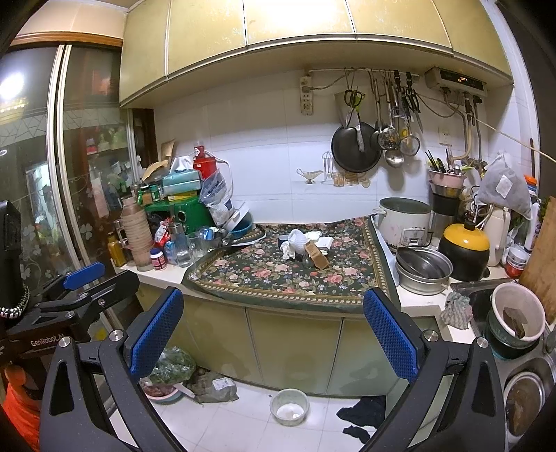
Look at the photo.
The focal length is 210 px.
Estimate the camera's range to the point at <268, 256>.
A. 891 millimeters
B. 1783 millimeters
A
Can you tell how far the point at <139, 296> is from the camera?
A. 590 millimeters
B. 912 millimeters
B
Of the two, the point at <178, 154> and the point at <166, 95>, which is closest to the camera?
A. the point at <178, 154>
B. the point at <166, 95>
B
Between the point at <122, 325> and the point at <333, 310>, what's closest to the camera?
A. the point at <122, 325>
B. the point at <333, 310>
B
